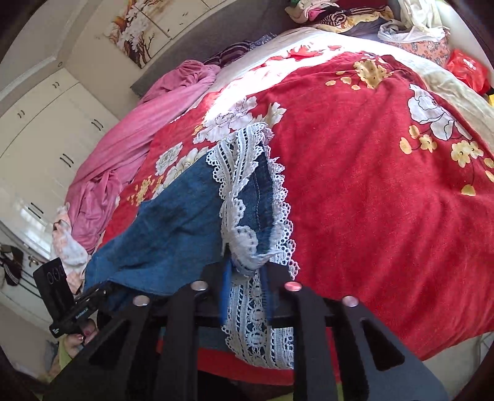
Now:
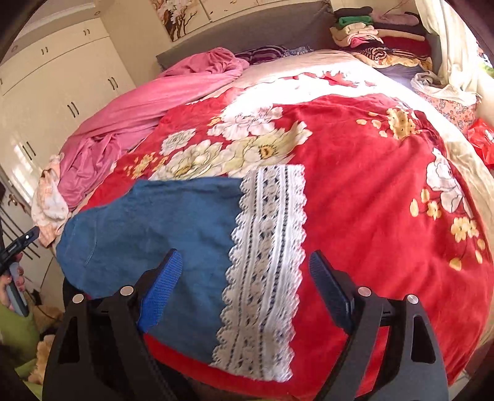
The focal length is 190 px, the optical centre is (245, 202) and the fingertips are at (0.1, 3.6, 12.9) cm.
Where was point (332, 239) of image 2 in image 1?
[326, 201]
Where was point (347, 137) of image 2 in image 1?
[320, 101]
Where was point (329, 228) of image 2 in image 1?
[320, 192]
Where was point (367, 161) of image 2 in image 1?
[345, 116]
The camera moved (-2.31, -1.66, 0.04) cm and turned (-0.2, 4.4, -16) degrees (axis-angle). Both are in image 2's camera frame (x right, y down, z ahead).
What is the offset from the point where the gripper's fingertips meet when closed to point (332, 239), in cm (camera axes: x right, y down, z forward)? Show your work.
Same point in image 1: (326, 201)
Lens distortion: too large to triangulate
Depth ≈ 15.1 cm
Right of the camera ≈ 7.6 cm
Down from the camera ≈ 3.2 cm
From the fingertips = (right, down, depth) − fingertips = (7.6, 3.2, 15.1) − (0.1, 3.6, 12.9) = (7.5, -0.4, 2.2) cm
Would closing now pinch that exact spot? no
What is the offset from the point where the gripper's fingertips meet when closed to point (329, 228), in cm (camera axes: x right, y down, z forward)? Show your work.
Same point in image 1: (320, 192)
Lens distortion: too large to triangulate
Depth ≈ 15.9 cm
Right of the camera ≈ 7.6 cm
Down from the camera ≈ 2.4 cm
From the fingertips = (right, down, depth) − fingertips = (7.6, 2.4, 15.9) − (0.1, 3.6, 12.9) = (7.5, -1.2, 3.0) cm
Would closing now pinch that exact spot? no
